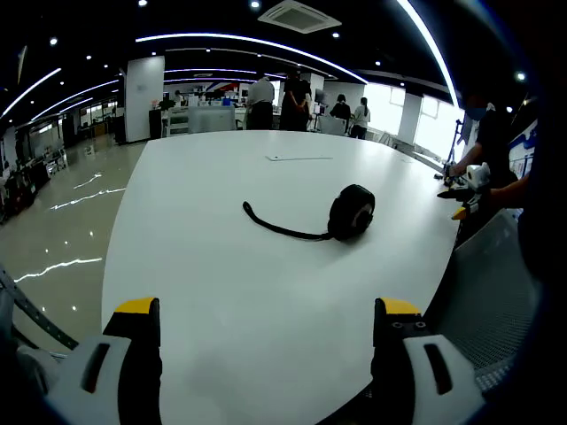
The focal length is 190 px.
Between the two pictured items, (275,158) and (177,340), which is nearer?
(177,340)

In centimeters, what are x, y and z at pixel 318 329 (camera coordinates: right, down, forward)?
(4.6, 12.3, 17.0)

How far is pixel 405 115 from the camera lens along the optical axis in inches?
154.92

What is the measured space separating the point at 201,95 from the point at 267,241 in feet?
21.577

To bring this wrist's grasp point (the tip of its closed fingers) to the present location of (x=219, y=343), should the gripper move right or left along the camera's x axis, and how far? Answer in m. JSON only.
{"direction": "left", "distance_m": 0.058}

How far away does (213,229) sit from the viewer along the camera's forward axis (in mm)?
285

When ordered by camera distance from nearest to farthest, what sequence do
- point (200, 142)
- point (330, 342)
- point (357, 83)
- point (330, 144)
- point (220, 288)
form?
point (330, 342), point (220, 288), point (200, 142), point (330, 144), point (357, 83)

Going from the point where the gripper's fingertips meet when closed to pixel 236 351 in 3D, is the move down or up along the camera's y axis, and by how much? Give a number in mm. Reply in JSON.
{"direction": "down", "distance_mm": 72}

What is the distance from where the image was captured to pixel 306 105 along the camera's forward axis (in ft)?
8.898

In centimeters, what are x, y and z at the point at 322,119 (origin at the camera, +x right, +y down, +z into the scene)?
(45.5, -92.4, 158.1)

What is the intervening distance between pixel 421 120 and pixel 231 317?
6.066 metres

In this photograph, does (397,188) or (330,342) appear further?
(397,188)

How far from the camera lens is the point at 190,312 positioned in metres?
0.167

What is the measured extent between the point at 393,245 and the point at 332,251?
0.453 feet

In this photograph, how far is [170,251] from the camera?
23.3 centimetres

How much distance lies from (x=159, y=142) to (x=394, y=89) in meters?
6.435

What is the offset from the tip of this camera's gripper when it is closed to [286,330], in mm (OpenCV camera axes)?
(8, 61, 51)

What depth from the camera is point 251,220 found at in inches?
12.56

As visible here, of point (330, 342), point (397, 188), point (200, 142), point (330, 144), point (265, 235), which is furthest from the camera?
point (330, 144)

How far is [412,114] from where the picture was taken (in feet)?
12.183

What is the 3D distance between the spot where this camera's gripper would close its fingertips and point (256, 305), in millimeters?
88

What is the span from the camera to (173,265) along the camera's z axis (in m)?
0.215

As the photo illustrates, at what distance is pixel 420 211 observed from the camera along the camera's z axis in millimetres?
447

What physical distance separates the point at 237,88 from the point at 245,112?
359.5cm

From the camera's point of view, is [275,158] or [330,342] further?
[275,158]

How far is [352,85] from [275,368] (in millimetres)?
7555

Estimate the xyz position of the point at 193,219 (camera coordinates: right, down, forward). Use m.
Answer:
(-0.141, 0.007, 0.299)
